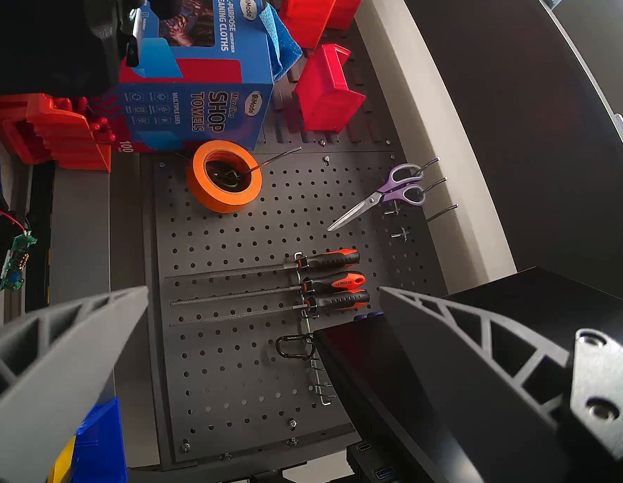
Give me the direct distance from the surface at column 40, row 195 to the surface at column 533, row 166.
About 83.0 centimetres
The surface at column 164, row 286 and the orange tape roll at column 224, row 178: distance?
About 19.2 centimetres
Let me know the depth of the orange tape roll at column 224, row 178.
About 53.7 centimetres
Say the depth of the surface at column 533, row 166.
About 61.1 centimetres
